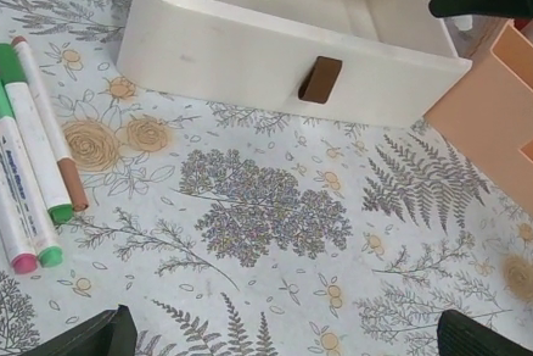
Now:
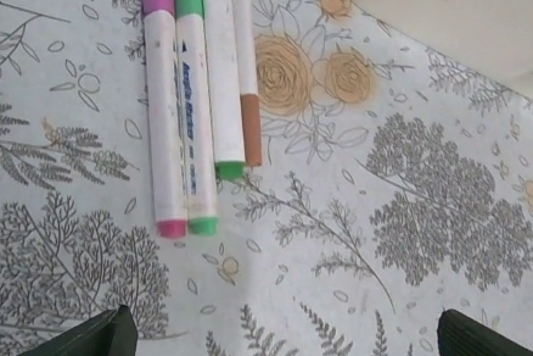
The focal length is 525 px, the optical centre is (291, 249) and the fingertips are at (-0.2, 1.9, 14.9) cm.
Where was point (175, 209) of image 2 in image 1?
[21, 247]
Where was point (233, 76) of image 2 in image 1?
[47, 149]
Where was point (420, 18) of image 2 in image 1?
[188, 81]
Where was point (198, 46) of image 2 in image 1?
[14, 136]
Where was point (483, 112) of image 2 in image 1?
[269, 134]
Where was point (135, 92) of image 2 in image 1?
out of view
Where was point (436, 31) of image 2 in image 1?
[205, 87]
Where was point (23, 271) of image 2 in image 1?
out of view
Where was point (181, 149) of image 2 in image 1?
[18, 206]
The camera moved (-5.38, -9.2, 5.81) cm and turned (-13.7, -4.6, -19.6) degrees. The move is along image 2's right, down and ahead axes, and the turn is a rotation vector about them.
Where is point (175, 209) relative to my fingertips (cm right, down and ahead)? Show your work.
In image 1: (21, 247)
Lens distortion: small
Without the rotation = (21, 247) rotated by (13.7, 4.6, 19.6) degrees = (98, 38)
Parallax in y = 38 − 209 = -171 px
Pixels from centre = 38 − 249 = -211 px
Depth = (focal length × move down − pixels from centre × move ahead) / parallax = (525 × (-9.2) − (-211) × 5.81) / (-171) = (-4830 − (-1225.91)) / (-171) = -3604.09 / (-171) = 21.1 cm
Right of the camera = (x − centre x) × depth / focal length = (175 − 291) × 21.1 / 525 = -4.7 cm
Down from the camera = (y − centre y) × depth / focal length = (209 − 249) × 21.1 / 525 = -1.6 cm
From the fingertips = (right, down, depth) − fingertips = (-4.7, -1.6, 21.1) − (-0.2, 1.9, 14.9) = (-4.5, -3.5, 6.2) cm
If I closed now, would that point be between the fingertips? no
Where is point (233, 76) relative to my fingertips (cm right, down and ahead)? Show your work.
In image 1: (47, 149)
Lens distortion: small
Without the rotation = (47, 149) rotated by (13.7, 4.6, 19.6) degrees = (147, -59)
Parallax in y = -59 − 76 = -135 px
Pixels from centre = -59 − 249 = -308 px
Depth = (focal length × move down − pixels from centre × move ahead) / parallax = (525 × (-9.2) − (-308) × 5.81) / (-135) = (-4830 − (-1789.48)) / (-135) = -3040.52 / (-135) = 22.5 cm
Right of the camera = (x − centre x) × depth / focal length = (233 − 291) × 22.5 / 525 = -2.5 cm
Down from the camera = (y − centre y) × depth / focal length = (76 − 249) × 22.5 / 525 = -7.4 cm
From the fingertips = (right, down, depth) − fingertips = (-2.5, -7.4, 22.5) − (-0.2, 1.9, 14.9) = (-2.3, -9.3, 7.6) cm
If I closed now, would that point be between the fingertips? no
